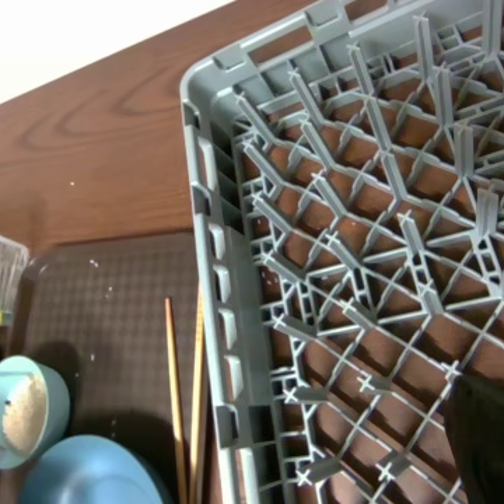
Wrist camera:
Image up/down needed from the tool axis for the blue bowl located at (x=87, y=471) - down
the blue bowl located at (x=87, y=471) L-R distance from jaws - 13.6 cm left
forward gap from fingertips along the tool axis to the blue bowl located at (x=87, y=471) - 26.3 cm
